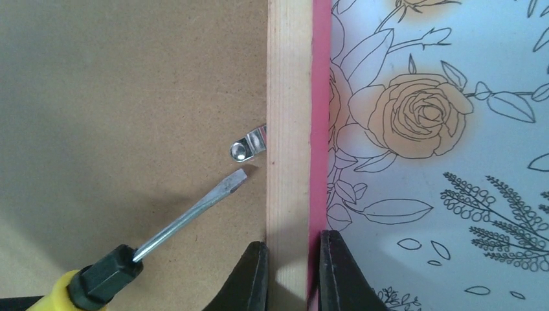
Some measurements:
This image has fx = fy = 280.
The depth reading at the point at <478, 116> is 8 cm.
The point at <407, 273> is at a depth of 9 cm.
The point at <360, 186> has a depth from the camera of 9 cm.
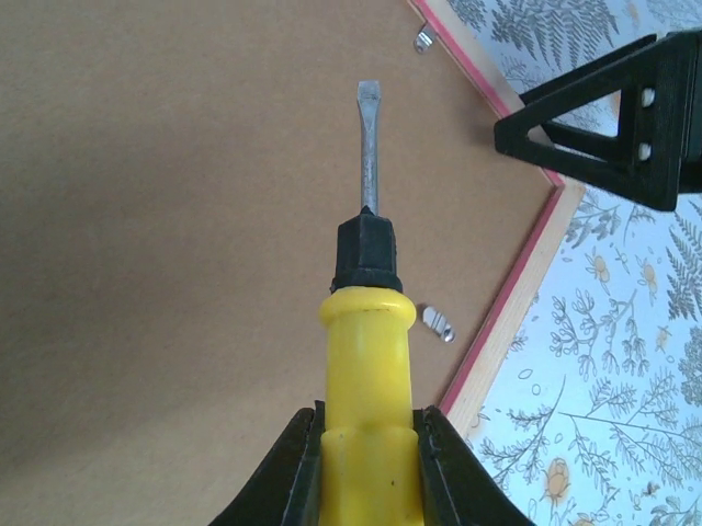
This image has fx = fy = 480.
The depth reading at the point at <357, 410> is 8 cm.
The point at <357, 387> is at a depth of 8 cm.
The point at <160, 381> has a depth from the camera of 16 cm.
